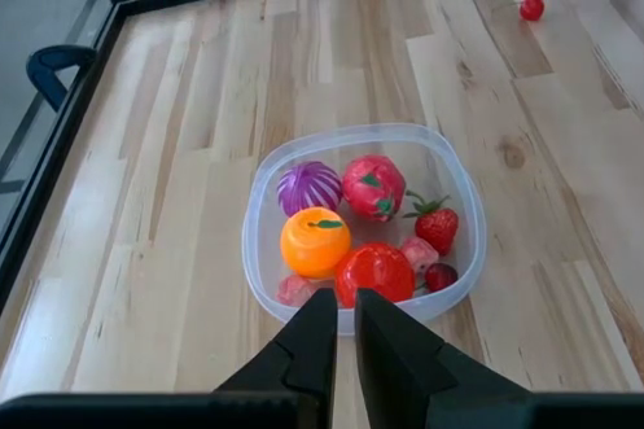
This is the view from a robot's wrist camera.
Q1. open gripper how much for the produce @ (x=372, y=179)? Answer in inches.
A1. I'd say 1.7 in.

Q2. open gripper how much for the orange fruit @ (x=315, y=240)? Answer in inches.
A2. I'd say 1.8 in.

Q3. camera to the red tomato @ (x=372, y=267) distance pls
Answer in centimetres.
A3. About 27.9 cm.

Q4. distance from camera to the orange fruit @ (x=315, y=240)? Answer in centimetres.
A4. It's about 29.0 cm away.

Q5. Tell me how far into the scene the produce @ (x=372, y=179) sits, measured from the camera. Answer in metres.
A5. 0.303 m from the camera.

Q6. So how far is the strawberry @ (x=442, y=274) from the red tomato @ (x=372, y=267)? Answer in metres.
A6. About 0.053 m.

